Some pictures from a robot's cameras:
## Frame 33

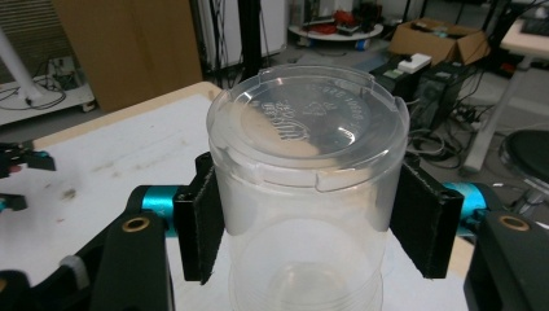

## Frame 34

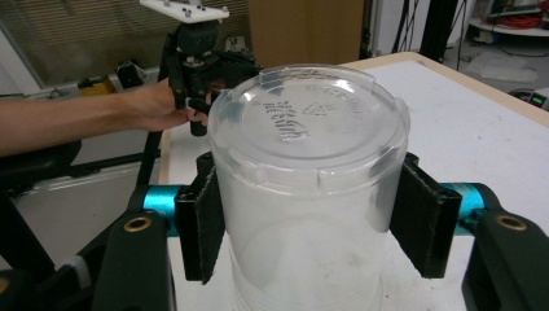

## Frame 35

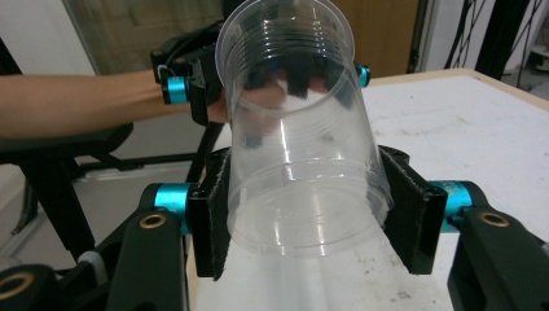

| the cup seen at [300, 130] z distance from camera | 8.2 cm. |
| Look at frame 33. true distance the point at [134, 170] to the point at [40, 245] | 16.9 cm. |
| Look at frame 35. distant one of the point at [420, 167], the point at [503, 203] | The point at [420, 167]. |
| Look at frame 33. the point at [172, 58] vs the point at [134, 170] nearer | The point at [134, 170]. |
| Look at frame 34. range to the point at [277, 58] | 188.8 cm. |
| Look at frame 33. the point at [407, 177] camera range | 9.0 cm. |
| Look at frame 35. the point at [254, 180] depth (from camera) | 7.9 cm. |
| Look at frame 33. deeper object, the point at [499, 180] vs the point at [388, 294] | The point at [499, 180]. |
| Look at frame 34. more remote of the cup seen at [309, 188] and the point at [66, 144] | The point at [66, 144]. |
